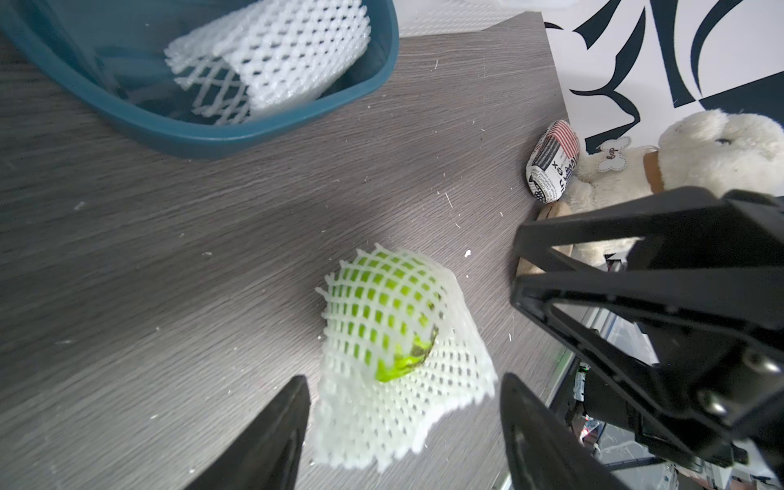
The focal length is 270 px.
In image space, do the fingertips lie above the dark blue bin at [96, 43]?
No.
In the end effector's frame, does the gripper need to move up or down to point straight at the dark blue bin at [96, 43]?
Up.
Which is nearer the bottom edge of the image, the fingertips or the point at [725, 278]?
The fingertips.
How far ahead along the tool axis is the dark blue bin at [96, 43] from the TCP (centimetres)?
Approximately 9.3 cm.
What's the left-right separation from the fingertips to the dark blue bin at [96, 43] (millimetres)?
Left by 145 mm.
